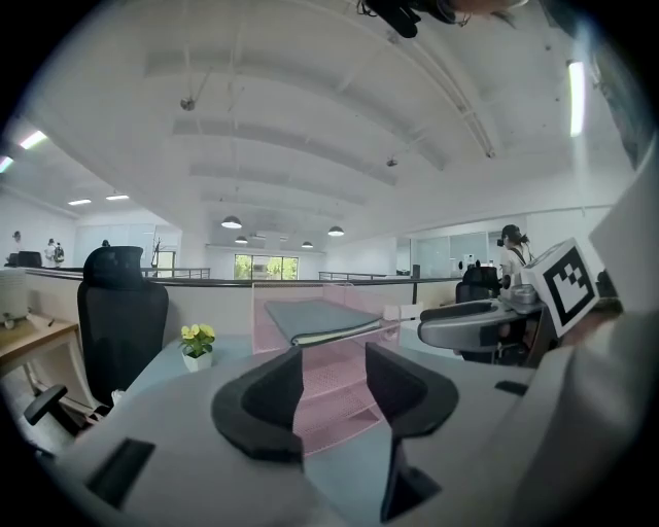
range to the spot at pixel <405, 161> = 3.0 m.
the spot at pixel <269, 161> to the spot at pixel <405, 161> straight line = 3.2 m.
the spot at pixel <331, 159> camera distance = 3.0 m.
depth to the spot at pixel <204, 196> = 3.7 m.
